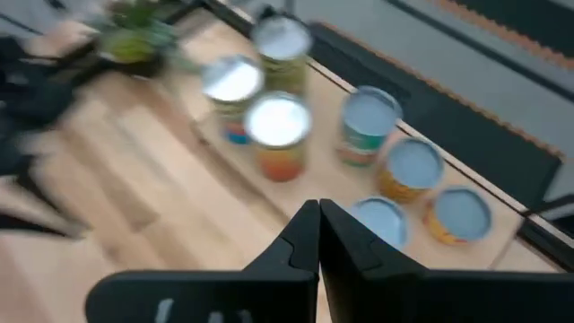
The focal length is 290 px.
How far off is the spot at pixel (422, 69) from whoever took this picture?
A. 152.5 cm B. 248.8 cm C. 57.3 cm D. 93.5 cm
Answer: A
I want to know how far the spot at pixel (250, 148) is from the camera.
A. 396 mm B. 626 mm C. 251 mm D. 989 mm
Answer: A
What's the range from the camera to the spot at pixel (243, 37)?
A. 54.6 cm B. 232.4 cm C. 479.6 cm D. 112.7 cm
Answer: A
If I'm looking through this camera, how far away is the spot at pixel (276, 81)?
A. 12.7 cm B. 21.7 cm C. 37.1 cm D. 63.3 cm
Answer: C
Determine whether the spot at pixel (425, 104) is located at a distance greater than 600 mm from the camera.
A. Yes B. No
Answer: A
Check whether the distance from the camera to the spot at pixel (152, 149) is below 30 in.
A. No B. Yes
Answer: B
